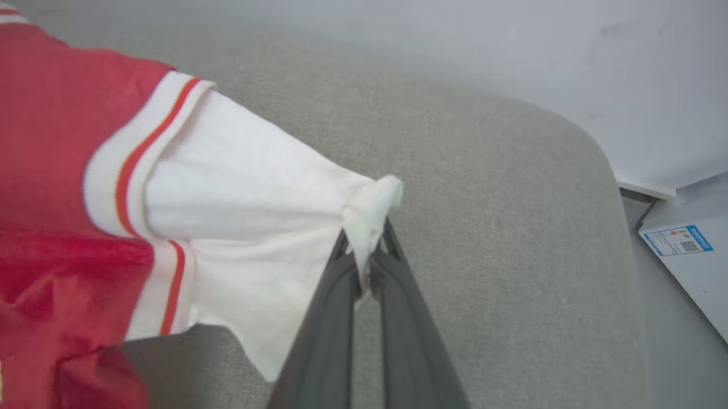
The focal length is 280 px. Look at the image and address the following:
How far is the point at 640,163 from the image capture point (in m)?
0.59

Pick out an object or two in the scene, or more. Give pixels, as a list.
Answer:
- blue-edged label (679, 241)
- white box (699, 283)

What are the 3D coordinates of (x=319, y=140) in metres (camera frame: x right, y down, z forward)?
(-0.035, -0.050, 0.226)

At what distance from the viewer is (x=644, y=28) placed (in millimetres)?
343

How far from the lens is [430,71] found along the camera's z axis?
46.5cm

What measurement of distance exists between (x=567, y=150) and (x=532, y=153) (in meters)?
0.06

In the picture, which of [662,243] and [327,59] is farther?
[662,243]

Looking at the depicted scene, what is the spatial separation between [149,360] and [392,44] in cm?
47.0

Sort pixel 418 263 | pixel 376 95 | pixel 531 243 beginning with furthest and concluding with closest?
1. pixel 376 95
2. pixel 531 243
3. pixel 418 263

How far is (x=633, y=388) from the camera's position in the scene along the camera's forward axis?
0.21 metres

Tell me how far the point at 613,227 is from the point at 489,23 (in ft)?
1.00

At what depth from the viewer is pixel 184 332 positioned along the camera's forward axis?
0.527 ft

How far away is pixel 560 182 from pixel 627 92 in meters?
0.33

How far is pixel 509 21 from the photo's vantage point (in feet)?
1.22

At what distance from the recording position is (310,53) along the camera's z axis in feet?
0.89

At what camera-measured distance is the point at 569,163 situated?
0.932 ft

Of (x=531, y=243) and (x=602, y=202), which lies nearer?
(x=531, y=243)

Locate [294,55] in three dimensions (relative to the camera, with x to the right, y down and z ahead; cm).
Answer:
(-6.5, -14.1, 26.5)
